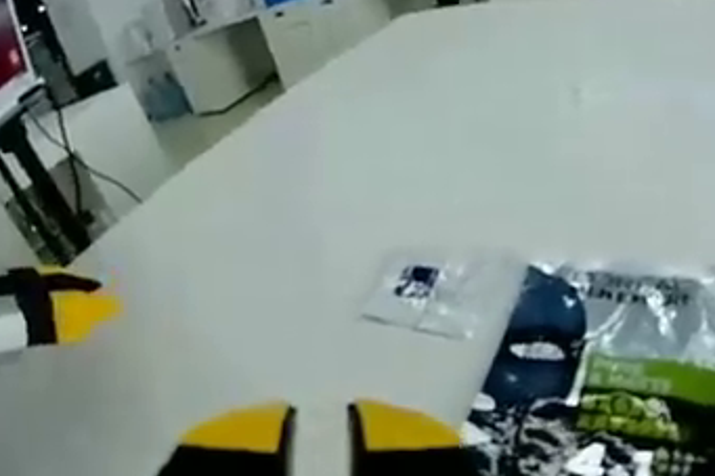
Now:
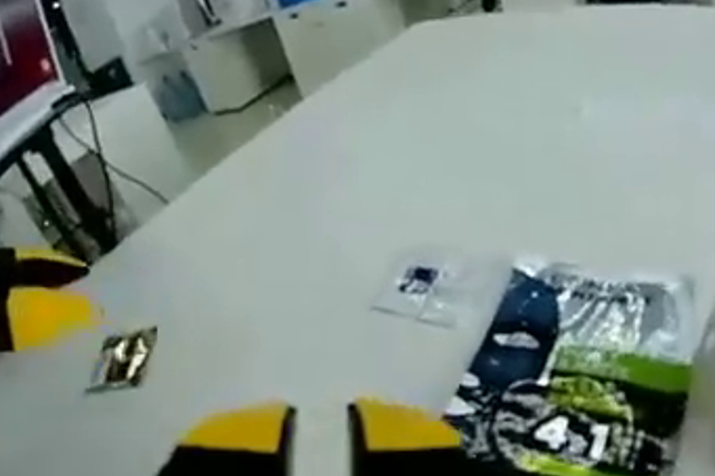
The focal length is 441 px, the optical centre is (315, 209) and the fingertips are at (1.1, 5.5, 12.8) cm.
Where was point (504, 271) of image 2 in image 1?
[517, 269]
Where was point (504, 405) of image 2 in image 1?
[527, 432]
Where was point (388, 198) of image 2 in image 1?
[379, 189]
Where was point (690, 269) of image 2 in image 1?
out of view
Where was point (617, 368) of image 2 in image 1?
[658, 380]
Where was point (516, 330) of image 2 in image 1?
[536, 339]
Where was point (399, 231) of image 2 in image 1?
[391, 229]
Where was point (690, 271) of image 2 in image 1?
out of view
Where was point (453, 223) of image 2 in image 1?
[453, 220]
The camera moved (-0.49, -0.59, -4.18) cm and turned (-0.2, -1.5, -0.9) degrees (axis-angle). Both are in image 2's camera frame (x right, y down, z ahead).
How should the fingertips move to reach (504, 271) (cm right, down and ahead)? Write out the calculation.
In image 1: (517, 269)
Lens distortion: large, but it has little effect on this depth
Corrected for the turn = (517, 269) rotated by (0.2, 1.5, 0.9) degrees = (530, 271)
Shift in x = 530 - 504 = 26 px
Pixels from centre = 530 - 315 = 215 px
Depth = (focal length * move right - pixels from centre * move ahead) / shift = (441 * (-0.49) - 215 * (-4.18)) / 26 = (-216.09 - (-898.7)) / 26 = 682.61 / 26 = 26.3 cm
Right of the camera: about 12.1 cm
Down from the camera: about 4.0 cm
Offset = (right, down, depth) - fingertips = (12.1, 4.0, 26.3) - (1.1, 5.5, 12.8) = (11.0, -1.5, 13.5) cm
Is that point where the fingertips would close? no
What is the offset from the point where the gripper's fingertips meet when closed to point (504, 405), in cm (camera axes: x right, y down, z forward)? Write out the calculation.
In image 1: (527, 432)
Lens distortion: too large to triangulate
Estimated depth: about 18.3 cm
Right of the camera: about 9.1 cm
Down from the camera: about 9.5 cm
Offset = (right, down, depth) - fingertips = (9.1, 9.5, 18.3) - (1.1, 5.5, 12.8) = (8.0, 4.0, 5.5) cm
Is that point where the fingertips would close? no
